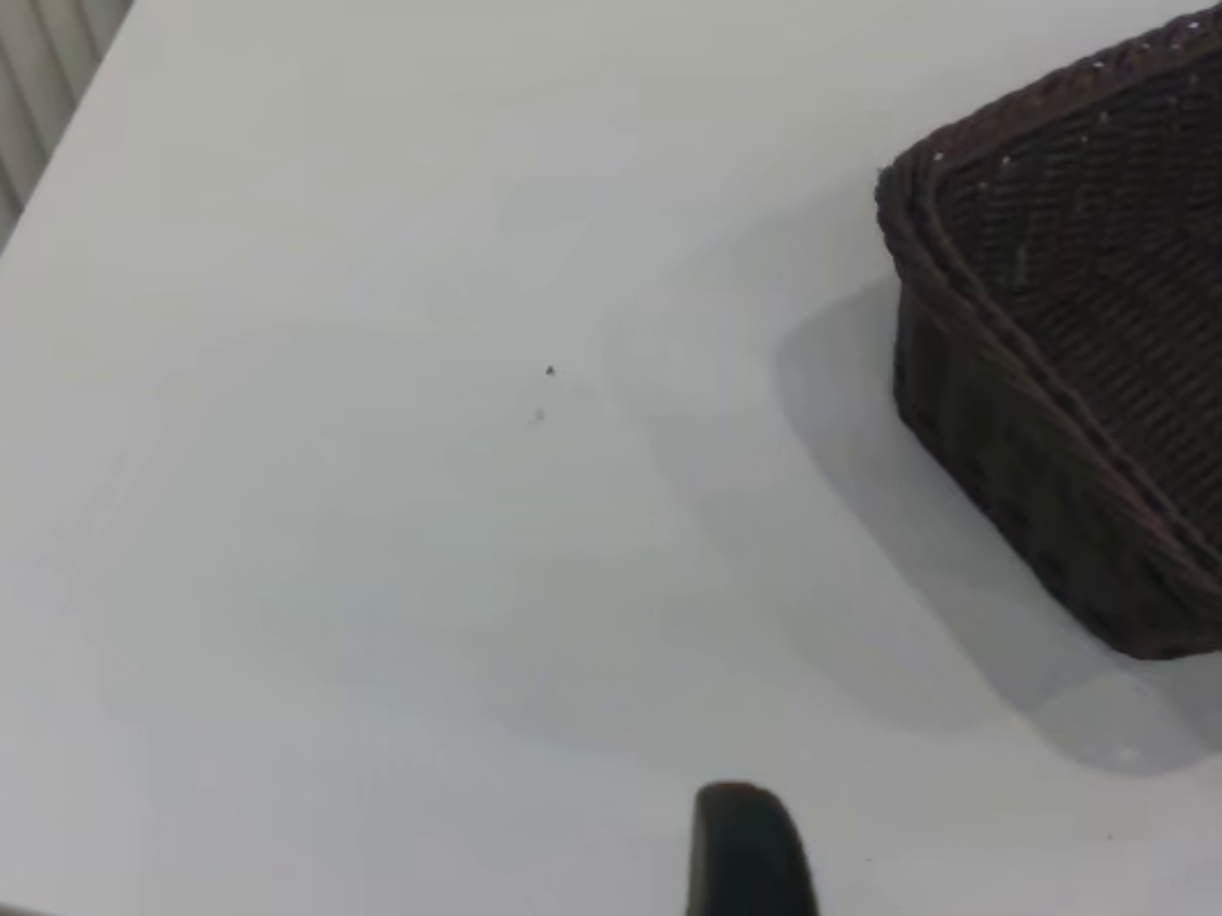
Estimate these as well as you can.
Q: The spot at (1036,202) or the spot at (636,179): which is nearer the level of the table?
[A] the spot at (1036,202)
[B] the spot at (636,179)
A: [B]
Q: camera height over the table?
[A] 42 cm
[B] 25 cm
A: [A]
